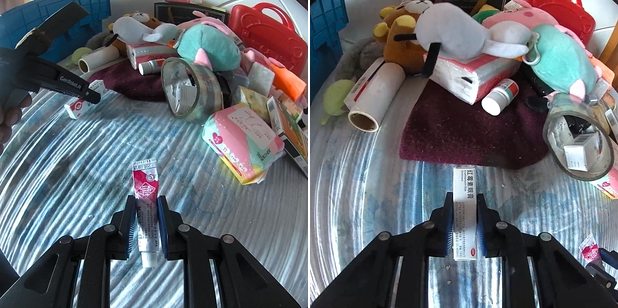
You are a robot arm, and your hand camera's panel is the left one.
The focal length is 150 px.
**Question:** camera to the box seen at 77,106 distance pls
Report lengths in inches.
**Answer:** 7 in.

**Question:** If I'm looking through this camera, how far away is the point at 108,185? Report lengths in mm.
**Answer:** 144 mm.

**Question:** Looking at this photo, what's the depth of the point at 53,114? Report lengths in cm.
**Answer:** 21 cm.

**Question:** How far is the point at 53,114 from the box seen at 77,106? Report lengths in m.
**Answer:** 0.07 m.

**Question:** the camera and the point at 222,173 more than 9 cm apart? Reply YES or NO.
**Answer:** YES.

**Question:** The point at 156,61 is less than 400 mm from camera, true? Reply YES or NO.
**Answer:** YES.

